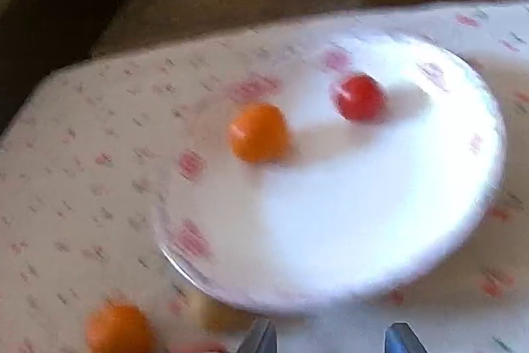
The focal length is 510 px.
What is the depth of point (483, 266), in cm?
23.0
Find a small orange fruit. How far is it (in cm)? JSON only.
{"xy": [257, 131], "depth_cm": 28.1}
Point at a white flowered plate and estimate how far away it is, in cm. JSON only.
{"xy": [363, 208], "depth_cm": 26.2}
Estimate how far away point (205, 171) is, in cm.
29.2
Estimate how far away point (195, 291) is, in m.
0.243
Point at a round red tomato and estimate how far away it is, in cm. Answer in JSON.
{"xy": [359, 97], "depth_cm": 28.1}
